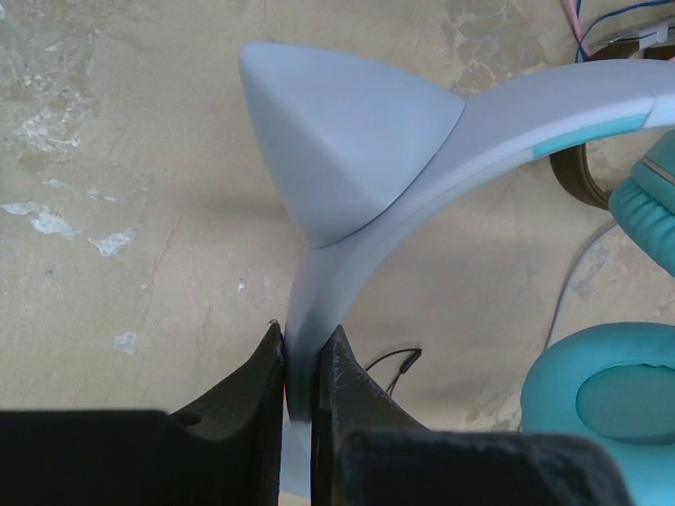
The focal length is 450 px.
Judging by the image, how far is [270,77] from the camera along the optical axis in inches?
3.80

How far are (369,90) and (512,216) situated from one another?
331mm

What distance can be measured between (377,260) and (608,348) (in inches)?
5.47

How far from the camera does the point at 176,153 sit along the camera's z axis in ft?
0.93

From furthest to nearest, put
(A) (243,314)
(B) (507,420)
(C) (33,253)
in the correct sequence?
(B) (507,420), (A) (243,314), (C) (33,253)

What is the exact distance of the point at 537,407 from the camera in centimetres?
18.1

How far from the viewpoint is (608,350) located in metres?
0.18

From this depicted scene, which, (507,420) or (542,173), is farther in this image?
(507,420)

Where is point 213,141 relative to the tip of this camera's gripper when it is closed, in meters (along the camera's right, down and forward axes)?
(-0.071, -0.097, 0.141)

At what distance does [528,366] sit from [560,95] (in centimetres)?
42.0

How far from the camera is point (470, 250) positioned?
38.8cm

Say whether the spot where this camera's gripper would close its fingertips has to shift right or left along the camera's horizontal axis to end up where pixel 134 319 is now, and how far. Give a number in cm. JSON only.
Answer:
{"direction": "left", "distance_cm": 12.8}

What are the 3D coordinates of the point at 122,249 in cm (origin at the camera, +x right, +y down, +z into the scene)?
(-13.6, -0.2, 28.7)

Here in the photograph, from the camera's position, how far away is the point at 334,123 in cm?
9.5

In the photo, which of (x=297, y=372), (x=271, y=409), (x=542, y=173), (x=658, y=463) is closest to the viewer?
(x=271, y=409)

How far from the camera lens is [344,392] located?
0.286 feet

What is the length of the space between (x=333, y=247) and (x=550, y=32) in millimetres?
347

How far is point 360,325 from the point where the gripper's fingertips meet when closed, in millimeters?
225

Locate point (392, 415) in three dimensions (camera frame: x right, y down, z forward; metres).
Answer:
(0.009, 0.027, 0.076)

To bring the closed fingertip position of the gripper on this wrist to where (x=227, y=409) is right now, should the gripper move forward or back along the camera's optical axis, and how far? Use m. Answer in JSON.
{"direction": "back", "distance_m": 0.071}

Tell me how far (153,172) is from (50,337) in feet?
0.41

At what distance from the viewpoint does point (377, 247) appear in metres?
0.10

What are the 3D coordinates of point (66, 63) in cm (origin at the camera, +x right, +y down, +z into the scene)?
(-15.0, -10.5, 24.9)

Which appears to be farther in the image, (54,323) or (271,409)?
(54,323)

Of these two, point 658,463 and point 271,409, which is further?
point 658,463

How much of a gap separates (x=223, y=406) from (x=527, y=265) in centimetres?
39.2

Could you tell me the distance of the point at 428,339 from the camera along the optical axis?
40.0cm
